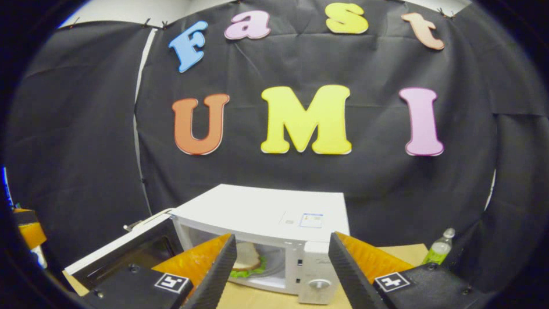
Q1. Of the spot at pixel x=379, y=237 and the spot at pixel x=393, y=281, which one is farther from the camera?
A1. The spot at pixel x=379, y=237

Q2. At what distance from the camera does the spot at pixel x=145, y=73 appear?
A2. 34 inches

Q3. does the spot at pixel x=154, y=184 exceed 60 inches in distance from the camera
(Y/N)
A3. N

